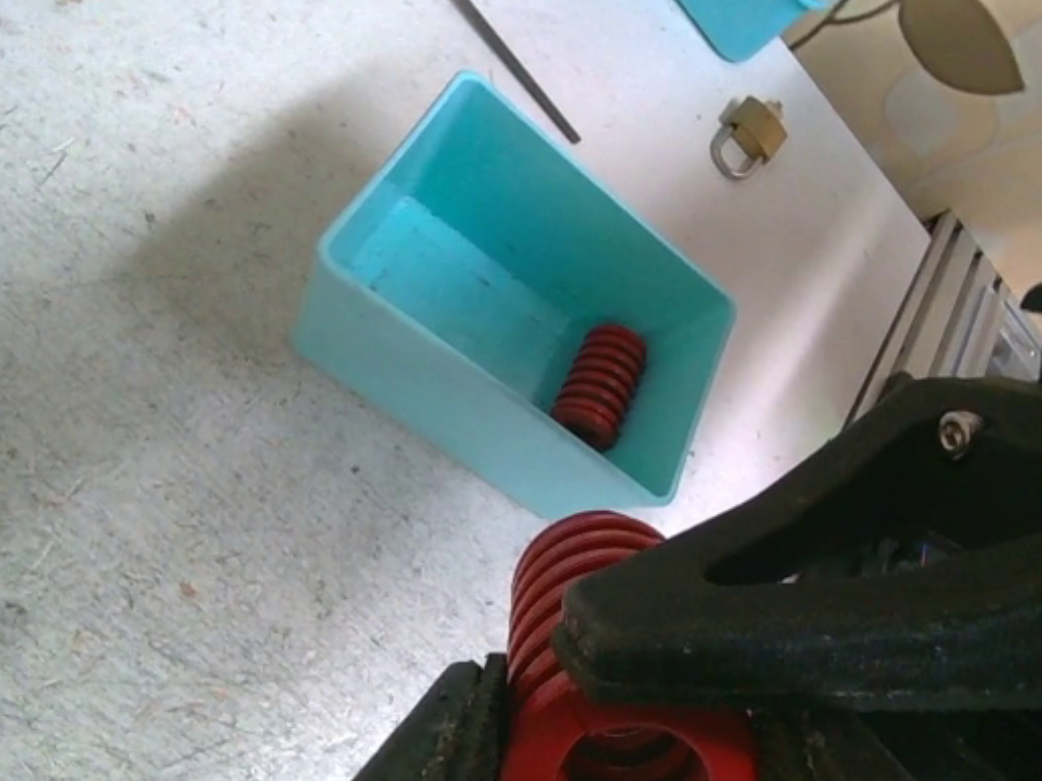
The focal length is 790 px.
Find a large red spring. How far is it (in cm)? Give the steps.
Location: (592, 402)
Edges: (569, 369), (632, 398)
Apparent size = √((632 − 569)² + (398 − 369)²) = 69 px
Real size ≈ 2.9 cm
Depth = focal length × real size ÷ apparent size = 790 × 2.9 ÷ 69 = 33.2 cm
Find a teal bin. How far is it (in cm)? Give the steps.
Location: (467, 271)
Edges: (432, 443), (628, 210)
Apparent size = √((628 − 432)² + (443 − 210)²) = 304 px
Real size ≈ 11.9 cm
Depth = focal length × real size ÷ apparent size = 790 × 11.9 ÷ 304 = 30.9 cm
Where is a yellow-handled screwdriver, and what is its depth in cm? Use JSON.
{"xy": [507, 57], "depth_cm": 39.7}
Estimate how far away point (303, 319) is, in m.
0.263
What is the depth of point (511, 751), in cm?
8.4
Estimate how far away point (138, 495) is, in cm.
24.5
